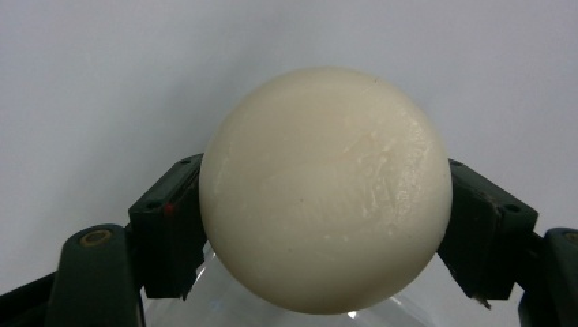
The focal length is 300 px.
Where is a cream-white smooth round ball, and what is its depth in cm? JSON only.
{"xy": [326, 180], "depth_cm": 6.7}
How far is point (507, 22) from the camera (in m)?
0.147
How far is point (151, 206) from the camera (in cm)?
7.1
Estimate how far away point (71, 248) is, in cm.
6.2
